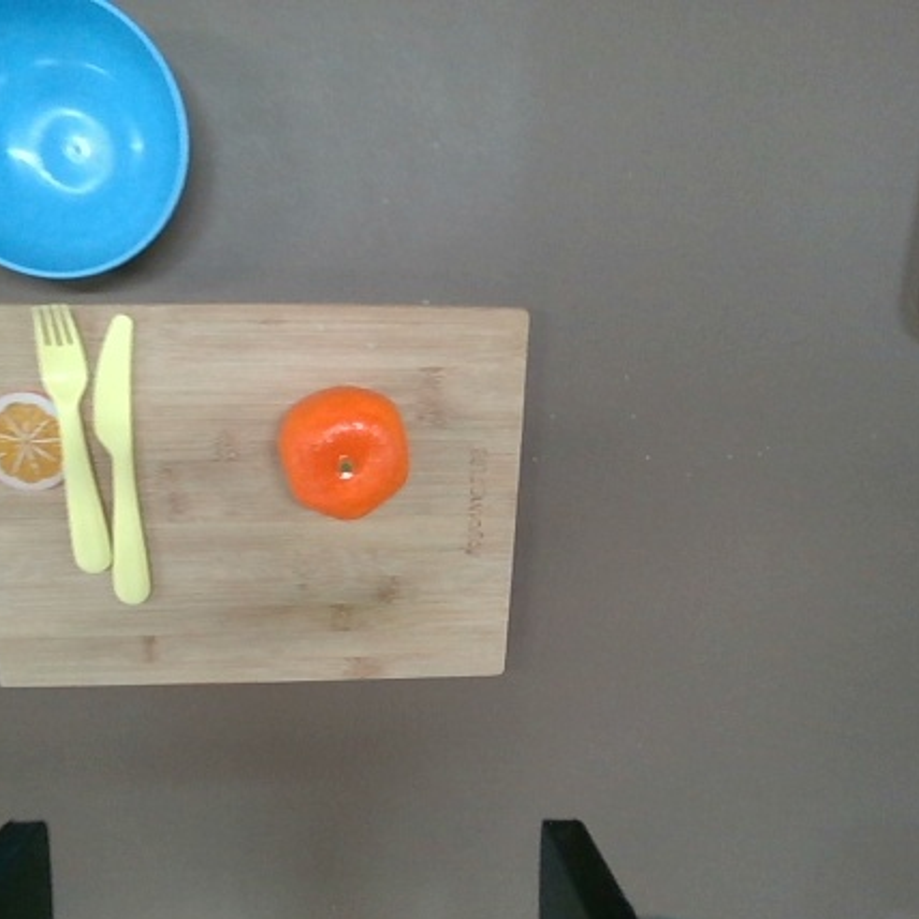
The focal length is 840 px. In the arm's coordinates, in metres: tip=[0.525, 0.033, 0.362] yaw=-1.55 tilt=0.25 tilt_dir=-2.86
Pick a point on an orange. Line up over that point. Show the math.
Orange: pixel (340, 441)
Where the gripper would land: (293, 462)
Offset right in the picture ≈ 0.025 m
Offset up in the picture ≈ 0.012 m
Picture right, in the arm's axes = (cos(yaw), sin(yaw)) = (cos(-1.55), sin(-1.55)) = (0.021, -1.000)
Picture up, in the arm's axes = (-sin(yaw), cos(yaw)) = (1.000, 0.021)
Move = offset right × picture right + offset up × picture up = 0.025 × (0.021, -1.000) + 0.012 × (1.000, 0.021) = (0.013, -0.025) m
New position = tip + move = (0.525, 0.033) + (0.013, -0.025) = (0.538, 0.008) m
Length of the move = √(0.013² + (-0.025)²) = 0.028 m
Lined up before moving (within 0.02 m)? 0.028 ≥ 0.02, so no
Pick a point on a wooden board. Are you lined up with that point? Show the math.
Wooden board: pixel (269, 589)
Where the gripper would land: (293, 462)
Offset right in the picture ≈ -0.018 m
Offset up in the picture ≈ -0.094 m
Picture right, in the arm's axes = (cos(yaw), sin(yaw)) = (cos(-1.55), sin(-1.55)) = (0.021, -1.000)
Picture up, in the arm's axes = (-sin(yaw), cos(yaw)) = (1.000, 0.021)
Move = offset right × picture right + offset up × picture up = -0.018 × (0.021, -1.000) + (-0.094) × (1.000, 0.021) = (-0.094, 0.016) m
New position = tip + move = (0.525, 0.033) + (-0.094, 0.016) = (0.431, 0.049) m
Length of the move = √((-0.094)² + 0.016²) = 0.095 m
Lined up (within 0.02 m)? 0.095 ≥ 0.02, so no
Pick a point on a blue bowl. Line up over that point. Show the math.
Blue bowl: pixel (39, 112)
Where the gripper would land: (293, 462)
Offset right in the picture ≈ -0.125 m
Offset up in the picture ≈ 0.180 m
Picture right, in the arm's axes = (cos(yaw), sin(yaw)) = (cos(-1.55), sin(-1.55)) = (0.021, -1.000)
Picture up, in the arm's axes = (-sin(yaw), cos(yaw)) = (1.000, 0.021)
Move = offset right × picture right + offset up × picture up = -0.125 × (0.021, -1.000) + 0.180 × (1.000, 0.021) = (0.177, 0.129) m
New position = tip + move = (0.525, 0.033) + (0.177, 0.129) = (0.702, 0.162) m
Length of the move = √(0.177² + 0.129²) = 0.219 m
Lined up before moving (within 0.02 m)? 0.219 ≥ 0.02, so no
